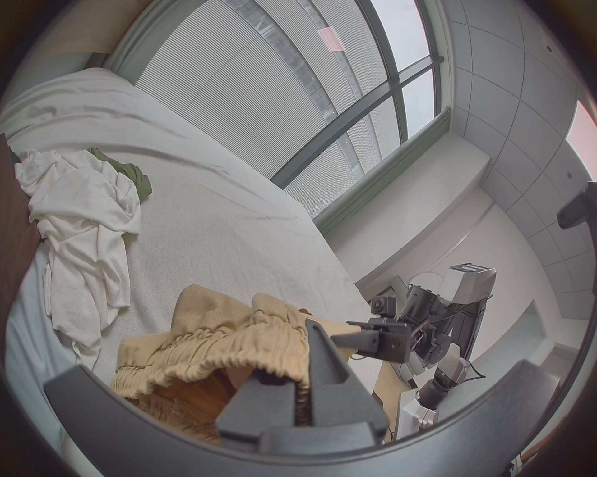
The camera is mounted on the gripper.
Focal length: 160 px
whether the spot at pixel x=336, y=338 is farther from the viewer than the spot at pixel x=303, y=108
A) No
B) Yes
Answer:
A
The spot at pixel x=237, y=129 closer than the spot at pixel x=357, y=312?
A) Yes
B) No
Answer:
B
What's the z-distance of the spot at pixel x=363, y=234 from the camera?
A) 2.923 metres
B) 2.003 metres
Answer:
B
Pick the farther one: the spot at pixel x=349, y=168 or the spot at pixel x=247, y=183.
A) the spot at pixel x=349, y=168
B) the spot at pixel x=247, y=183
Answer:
A
